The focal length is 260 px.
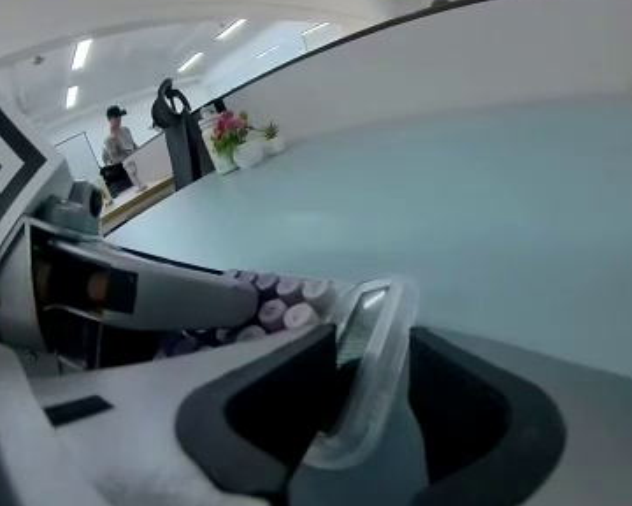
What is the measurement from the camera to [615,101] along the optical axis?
0.231m

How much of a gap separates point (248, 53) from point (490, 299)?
22.934 feet

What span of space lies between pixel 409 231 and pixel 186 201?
0.595m

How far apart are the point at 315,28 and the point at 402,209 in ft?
19.420

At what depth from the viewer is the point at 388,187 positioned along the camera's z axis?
0.322 metres

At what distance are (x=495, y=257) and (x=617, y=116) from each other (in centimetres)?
37.6

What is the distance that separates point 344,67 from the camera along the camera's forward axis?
57.0 centimetres

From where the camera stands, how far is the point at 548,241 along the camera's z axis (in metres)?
0.151

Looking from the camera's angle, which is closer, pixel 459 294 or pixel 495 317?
pixel 495 317

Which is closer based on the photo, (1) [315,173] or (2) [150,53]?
(1) [315,173]

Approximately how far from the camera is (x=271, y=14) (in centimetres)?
266.4

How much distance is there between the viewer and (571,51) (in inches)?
10.13

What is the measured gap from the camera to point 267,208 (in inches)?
16.26

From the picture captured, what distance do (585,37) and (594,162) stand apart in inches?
14.37

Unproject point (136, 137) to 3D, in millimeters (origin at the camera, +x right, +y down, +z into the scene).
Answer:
(-4259, -2367, 5366)

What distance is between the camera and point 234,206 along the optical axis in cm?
48.3

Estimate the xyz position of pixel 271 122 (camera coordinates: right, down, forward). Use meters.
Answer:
(-0.168, -0.434, 0.836)

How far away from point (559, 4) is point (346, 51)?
0.503 meters

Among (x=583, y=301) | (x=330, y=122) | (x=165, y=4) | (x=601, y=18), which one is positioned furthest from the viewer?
(x=165, y=4)

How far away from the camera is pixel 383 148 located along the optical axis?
1.447ft

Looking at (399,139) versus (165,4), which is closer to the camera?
(399,139)

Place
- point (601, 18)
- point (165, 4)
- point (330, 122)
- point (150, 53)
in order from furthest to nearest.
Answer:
1. point (150, 53)
2. point (165, 4)
3. point (330, 122)
4. point (601, 18)

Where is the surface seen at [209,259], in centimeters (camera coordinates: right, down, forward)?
(-13.8, 1.1, 35.0)
